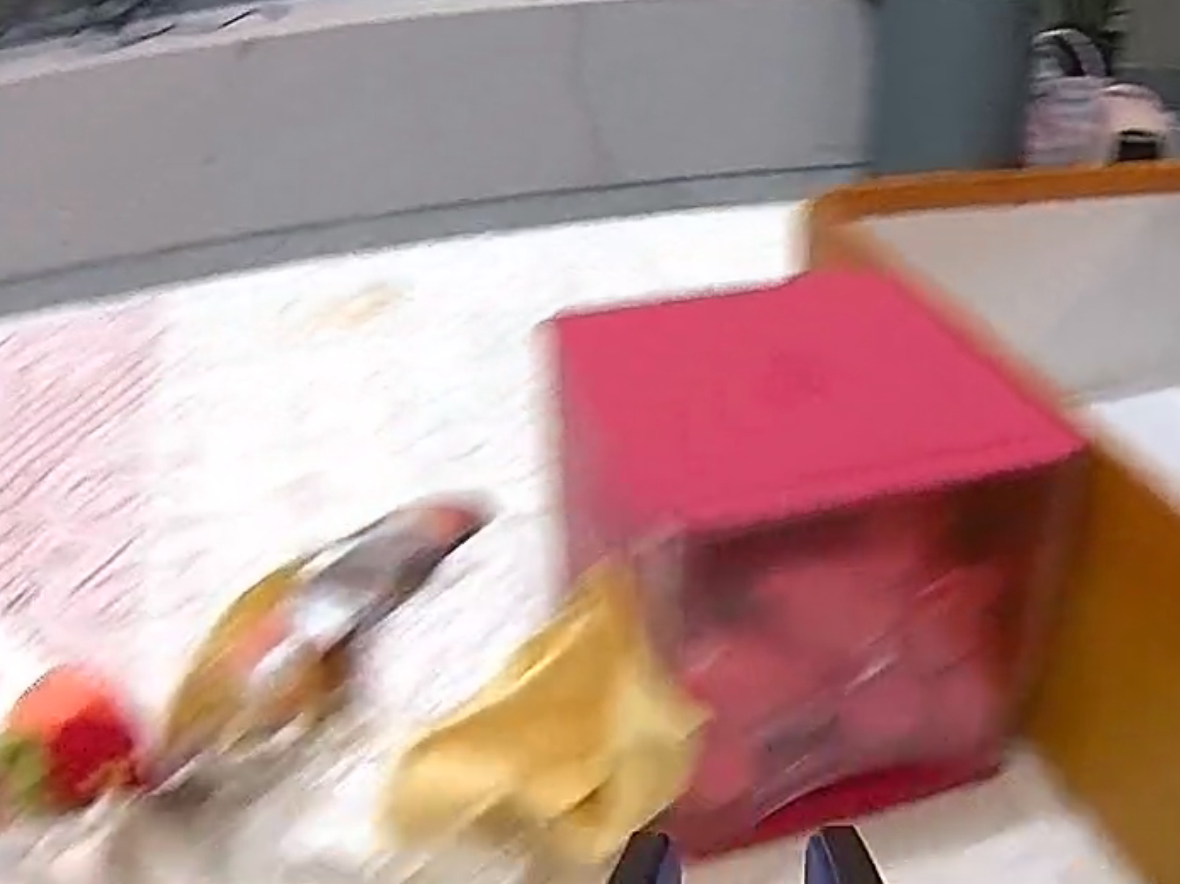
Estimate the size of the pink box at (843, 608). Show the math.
Actual size ~ 15.5 cm
Opposite edges: (788, 281), (877, 807)
Size in pixels = sqrt((877 - 788)**2 + (807 - 281)**2) = 533 px
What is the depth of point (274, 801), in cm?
29.9
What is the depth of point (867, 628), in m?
0.324
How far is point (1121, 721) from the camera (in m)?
0.335
